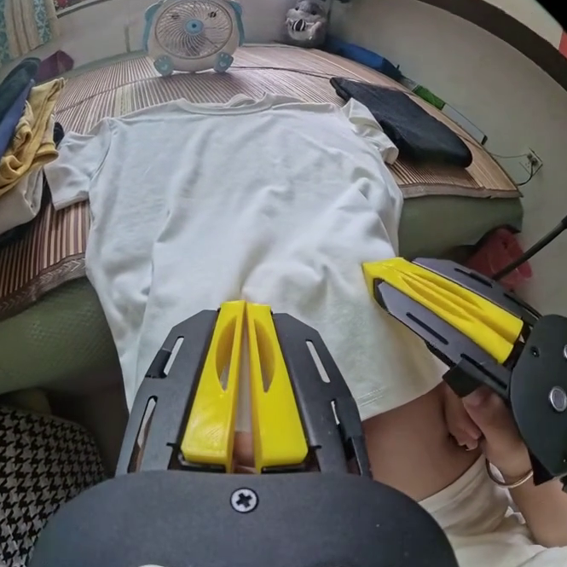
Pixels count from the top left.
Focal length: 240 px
Check which of the point at (414, 132) and the point at (50, 382) is farther from the camera. Tell me briefly. The point at (414, 132), by depth.
Less than 20 inches between the lens and the point at (102, 315)? Yes.
Which is closest to the camera between the point at (263, 219) and the point at (153, 229)? Tell me briefly. The point at (153, 229) is closest.
